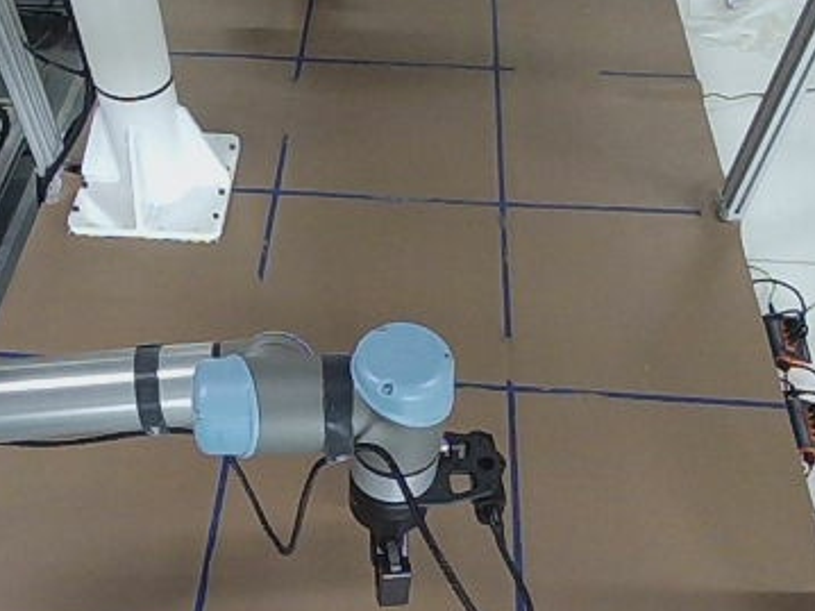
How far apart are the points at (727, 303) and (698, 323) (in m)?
0.072
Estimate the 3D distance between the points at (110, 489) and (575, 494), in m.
0.632
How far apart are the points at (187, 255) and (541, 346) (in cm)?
59.6
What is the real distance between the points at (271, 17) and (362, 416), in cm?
146.3
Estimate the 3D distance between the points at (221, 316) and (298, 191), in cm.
31.3
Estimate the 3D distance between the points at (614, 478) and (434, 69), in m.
0.971
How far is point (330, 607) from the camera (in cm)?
104.3
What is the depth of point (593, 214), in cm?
145.6
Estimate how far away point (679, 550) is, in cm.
109.0
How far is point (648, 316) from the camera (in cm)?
132.0
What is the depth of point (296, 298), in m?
1.339
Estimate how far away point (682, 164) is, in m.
1.525
